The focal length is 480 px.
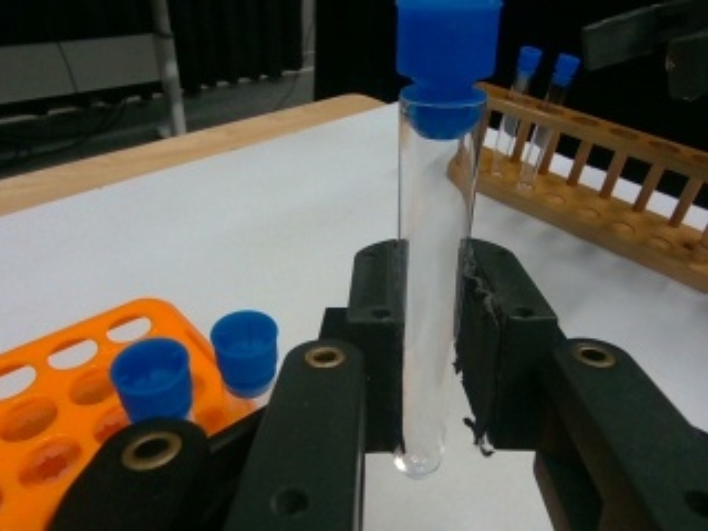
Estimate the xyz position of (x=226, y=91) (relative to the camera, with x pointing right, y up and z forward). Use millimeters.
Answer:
(-610, 839, 2362)

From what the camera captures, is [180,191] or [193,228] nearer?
[193,228]

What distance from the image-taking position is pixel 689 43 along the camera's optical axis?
17.9cm

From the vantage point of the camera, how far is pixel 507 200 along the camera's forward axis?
0.42 metres

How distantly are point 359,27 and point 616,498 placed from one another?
1.46 metres

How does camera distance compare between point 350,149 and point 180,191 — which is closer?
point 180,191

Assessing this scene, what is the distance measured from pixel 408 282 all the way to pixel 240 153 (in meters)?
0.41

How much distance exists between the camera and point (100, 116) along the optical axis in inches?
78.18

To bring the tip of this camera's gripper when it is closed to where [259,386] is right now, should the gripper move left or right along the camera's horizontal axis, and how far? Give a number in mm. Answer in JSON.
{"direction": "left", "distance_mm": 41}

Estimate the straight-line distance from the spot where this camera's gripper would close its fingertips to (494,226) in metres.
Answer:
0.30

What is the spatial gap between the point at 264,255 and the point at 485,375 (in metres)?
0.27

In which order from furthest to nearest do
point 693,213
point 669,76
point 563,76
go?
point 693,213
point 563,76
point 669,76

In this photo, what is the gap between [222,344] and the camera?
4.82 inches

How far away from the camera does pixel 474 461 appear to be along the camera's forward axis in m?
0.22

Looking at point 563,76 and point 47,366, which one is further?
point 563,76

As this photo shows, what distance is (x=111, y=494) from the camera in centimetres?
5.4

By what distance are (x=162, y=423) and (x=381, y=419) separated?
1.47 inches

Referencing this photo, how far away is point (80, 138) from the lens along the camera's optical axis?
5.990 ft

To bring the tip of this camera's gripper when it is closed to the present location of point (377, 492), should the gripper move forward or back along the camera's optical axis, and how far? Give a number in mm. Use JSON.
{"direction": "forward", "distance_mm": 97}

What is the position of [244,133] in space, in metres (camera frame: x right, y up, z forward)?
(-0.121, 0.147, 0.546)

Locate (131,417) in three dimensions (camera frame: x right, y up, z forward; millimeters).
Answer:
(-49, -34, 110)

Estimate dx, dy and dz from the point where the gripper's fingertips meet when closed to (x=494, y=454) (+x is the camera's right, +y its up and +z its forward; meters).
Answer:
(0.051, -0.083, 0.114)

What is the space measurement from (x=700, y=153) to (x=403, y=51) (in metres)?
0.37

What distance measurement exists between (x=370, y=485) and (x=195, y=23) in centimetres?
230.1

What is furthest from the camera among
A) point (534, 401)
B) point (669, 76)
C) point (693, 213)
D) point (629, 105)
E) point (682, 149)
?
point (629, 105)

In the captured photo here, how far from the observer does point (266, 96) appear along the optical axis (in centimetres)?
235.3

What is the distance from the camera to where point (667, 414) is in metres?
0.06
